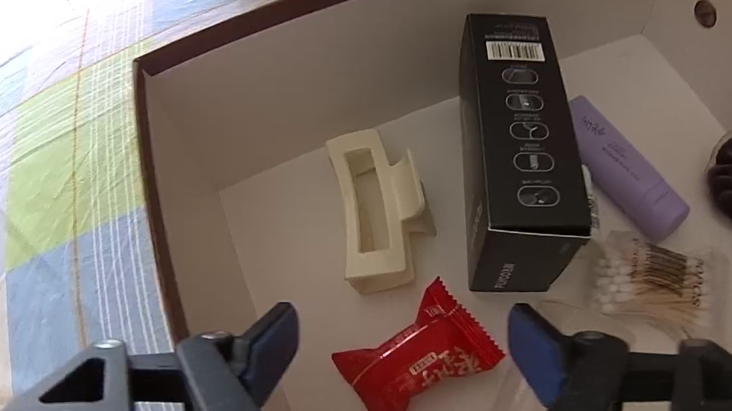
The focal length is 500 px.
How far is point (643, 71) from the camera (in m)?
0.333
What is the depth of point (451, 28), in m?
0.264
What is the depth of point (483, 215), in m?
0.203
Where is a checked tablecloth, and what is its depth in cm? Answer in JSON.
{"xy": [18, 182], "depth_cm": 30.4}
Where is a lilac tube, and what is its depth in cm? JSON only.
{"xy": [626, 176], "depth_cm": 26.8}
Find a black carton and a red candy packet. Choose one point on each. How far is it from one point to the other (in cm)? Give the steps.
Black carton: at (514, 149), depth ≈ 20.7 cm
Red candy packet: at (421, 367), depth ≈ 21.3 cm
Gap in the image plane ≈ 10.5 cm
Depth gap = 21.3 - 20.7 = 0.6 cm
Straight-line distance = √(gap in the image plane² + depth gap²) = √(10.5² + 0.6²) = 10.5 cm
